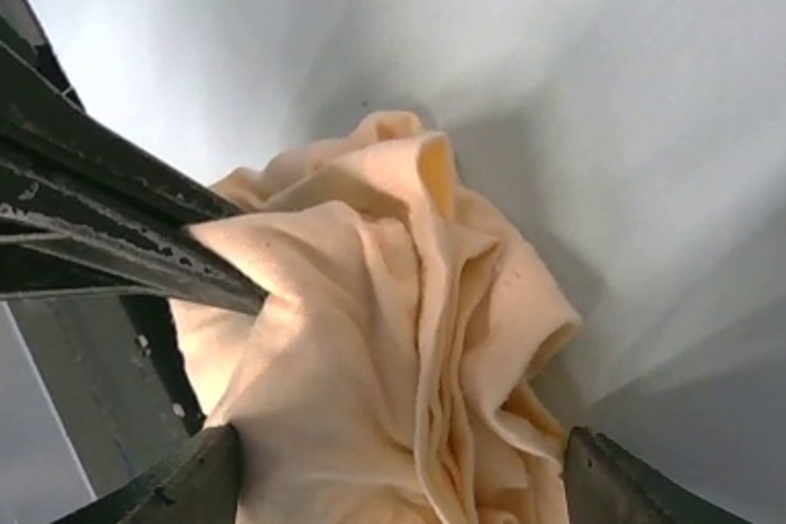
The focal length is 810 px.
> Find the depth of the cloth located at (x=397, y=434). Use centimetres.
Around 14.8 centimeters.
